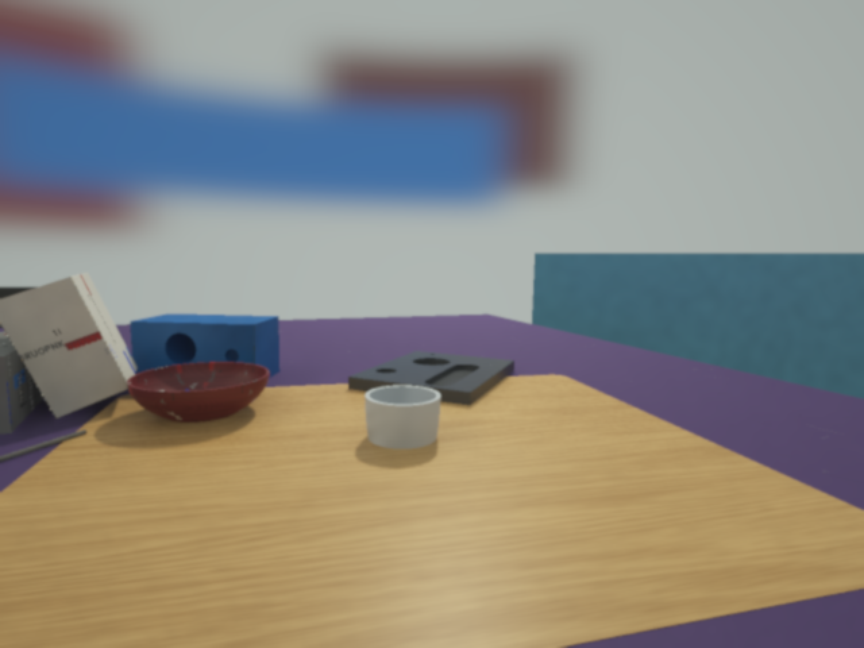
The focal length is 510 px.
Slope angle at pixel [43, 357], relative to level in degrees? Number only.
90
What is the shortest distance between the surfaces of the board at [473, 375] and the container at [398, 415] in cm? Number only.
6.0
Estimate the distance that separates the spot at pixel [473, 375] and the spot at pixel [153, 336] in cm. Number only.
27.2
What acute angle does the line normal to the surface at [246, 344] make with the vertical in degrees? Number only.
90
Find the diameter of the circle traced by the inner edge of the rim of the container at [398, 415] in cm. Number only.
4.2
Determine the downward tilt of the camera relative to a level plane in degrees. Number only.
7
